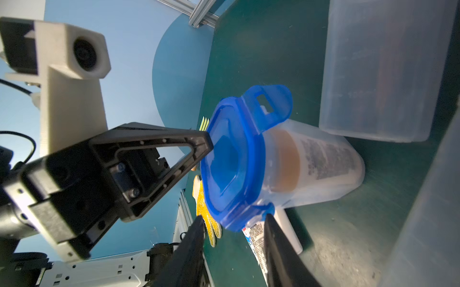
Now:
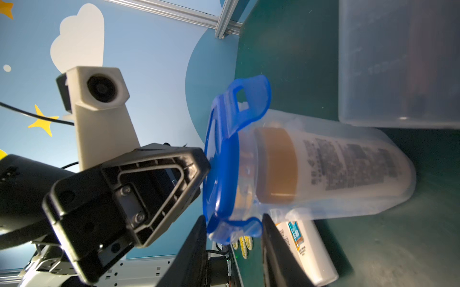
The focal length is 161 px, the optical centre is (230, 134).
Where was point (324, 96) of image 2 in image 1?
[299, 102]
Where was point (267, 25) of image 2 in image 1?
[246, 26]
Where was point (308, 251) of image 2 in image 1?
hidden
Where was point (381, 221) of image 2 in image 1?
[337, 204]
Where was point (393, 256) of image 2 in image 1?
[344, 229]
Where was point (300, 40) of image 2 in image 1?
[280, 49]
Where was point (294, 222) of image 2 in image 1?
hidden
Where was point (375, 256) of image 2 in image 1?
[330, 231]
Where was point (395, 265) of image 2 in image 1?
[344, 235]
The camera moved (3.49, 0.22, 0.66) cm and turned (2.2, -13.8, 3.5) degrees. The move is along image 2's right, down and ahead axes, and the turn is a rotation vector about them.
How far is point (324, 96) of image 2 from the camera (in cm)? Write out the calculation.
Same point in image 1: (299, 102)
Lens distortion: small
With the camera's turn undone = (299, 102) rotated by (-2.2, 13.8, -3.5) degrees = (348, 98)
Disparity in x = 348 - 324 = 24 px
Pixels from centre = 348 - 230 = 118 px
Depth = (focal length · move right - pixels from centre · move ahead) / disparity = (161 · 3.49 - 118 · 0.66) / 24 = (561.89 - 77.88) / 24 = 484.01 / 24 = 20.2 cm
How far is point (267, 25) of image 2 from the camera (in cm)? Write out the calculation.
Same point in image 1: (246, 26)
Lens distortion: small, but non-square pixels can throw off triangulation
Depth ≈ 39.3 cm
